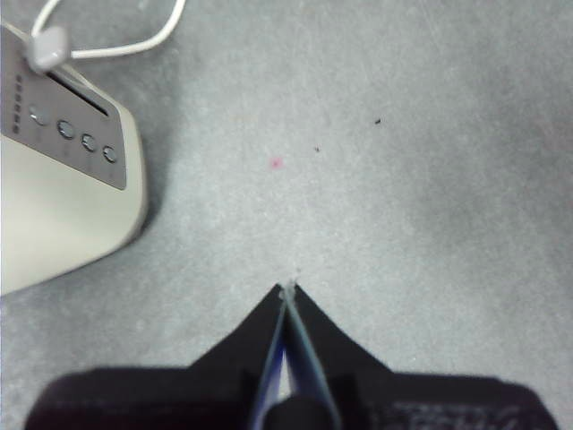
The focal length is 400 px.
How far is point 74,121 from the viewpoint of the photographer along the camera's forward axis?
11.31 inches

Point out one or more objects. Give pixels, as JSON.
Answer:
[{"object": "cord", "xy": [108, 52]}]

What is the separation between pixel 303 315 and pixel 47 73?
0.271m

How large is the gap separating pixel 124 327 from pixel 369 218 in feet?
0.728

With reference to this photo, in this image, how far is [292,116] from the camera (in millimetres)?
345

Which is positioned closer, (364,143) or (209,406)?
(209,406)

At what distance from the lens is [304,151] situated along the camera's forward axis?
33.2 cm

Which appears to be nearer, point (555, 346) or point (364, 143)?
point (555, 346)

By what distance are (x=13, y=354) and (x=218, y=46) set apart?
34.6cm

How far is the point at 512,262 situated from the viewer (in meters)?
0.261

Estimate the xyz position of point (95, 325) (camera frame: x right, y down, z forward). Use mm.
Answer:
(-171, 97, 350)

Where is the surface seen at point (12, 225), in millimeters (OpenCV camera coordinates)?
(-182, 8, 262)

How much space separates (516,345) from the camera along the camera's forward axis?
0.813 feet

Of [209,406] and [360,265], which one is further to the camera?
[360,265]

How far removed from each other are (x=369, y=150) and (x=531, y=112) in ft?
0.372

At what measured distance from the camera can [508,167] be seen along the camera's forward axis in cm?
27.8

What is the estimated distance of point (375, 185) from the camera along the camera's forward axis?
30.4 cm

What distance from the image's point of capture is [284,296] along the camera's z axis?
118 millimetres
